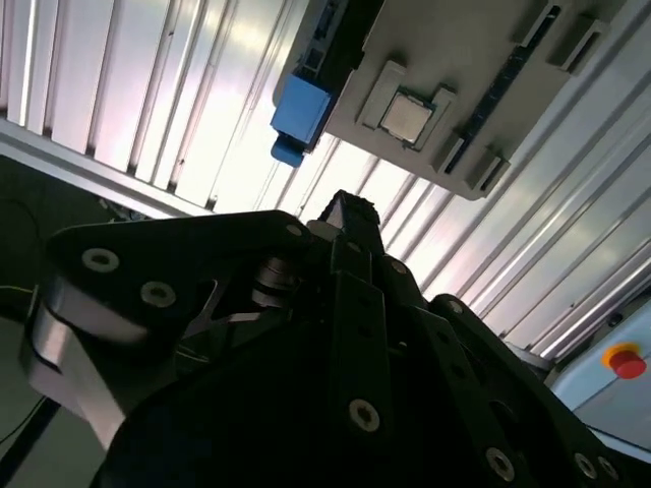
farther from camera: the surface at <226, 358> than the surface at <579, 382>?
no
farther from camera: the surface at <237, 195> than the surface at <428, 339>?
yes
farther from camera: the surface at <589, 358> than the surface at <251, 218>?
yes
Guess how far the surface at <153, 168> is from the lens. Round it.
38 centimetres
